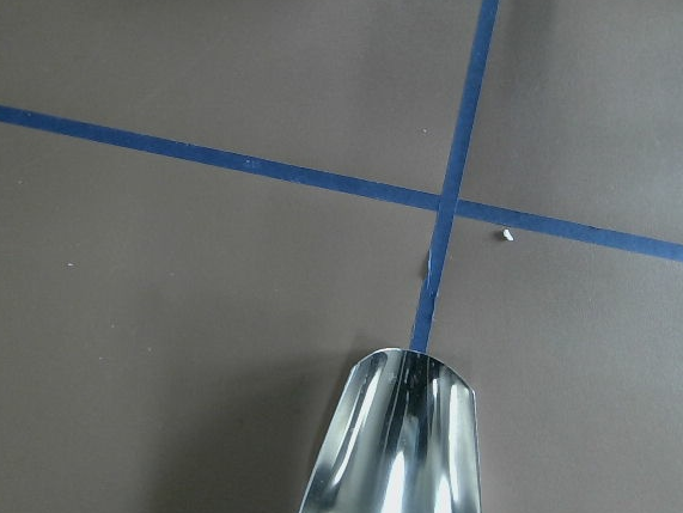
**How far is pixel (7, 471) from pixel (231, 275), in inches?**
6.9

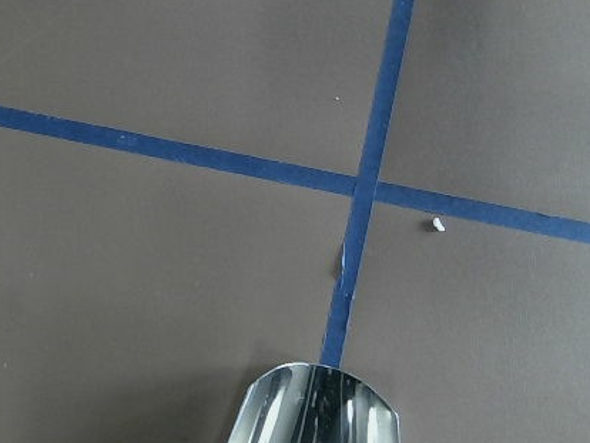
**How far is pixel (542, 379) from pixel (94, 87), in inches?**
10.3

